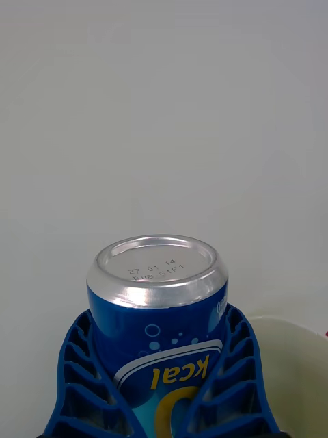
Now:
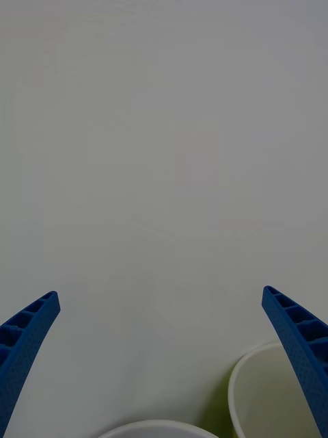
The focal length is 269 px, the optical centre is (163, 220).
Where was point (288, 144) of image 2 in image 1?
[253, 168]
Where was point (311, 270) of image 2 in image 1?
[278, 262]
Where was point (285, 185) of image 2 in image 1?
[252, 201]
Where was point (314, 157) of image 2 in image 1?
[277, 174]
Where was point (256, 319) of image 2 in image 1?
[232, 302]
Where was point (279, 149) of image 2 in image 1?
[246, 174]
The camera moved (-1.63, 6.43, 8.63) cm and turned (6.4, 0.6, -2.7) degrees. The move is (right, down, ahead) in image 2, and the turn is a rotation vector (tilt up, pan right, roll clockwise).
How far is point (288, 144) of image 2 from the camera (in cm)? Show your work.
Same point in image 1: (253, 168)
Lens distortion: small
With the camera's turn undone = (253, 168) rotated by (-6.4, -0.6, 2.7) degrees = (250, 203)
Shift in y = 203 - 144 = 59 px
Pixels from centre = 203 - 220 = -17 px
Depth = (focal length · move down - pixels from centre · move ahead) / shift = (269 · 6.43 - (-17) · 8.63) / 59 = (1729.67 - (-146.71)) / 59 = 1876.38 / 59 = 31.8 cm
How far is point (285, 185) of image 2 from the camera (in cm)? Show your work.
Same point in image 1: (252, 201)
Lens distortion: small
With the camera's turn undone = (252, 201) rotated by (-6.4, -0.6, 2.7) degrees = (249, 235)
Shift in y = 235 - 185 = 50 px
Pixels from centre = 235 - 220 = 15 px
Depth = (focal length · move down - pixels from centre · move ahead) / shift = (269 · 6.43 - 15 · 8.63) / 50 = (1729.67 - 129.45) / 50 = 1600.22 / 50 = 32.0 cm
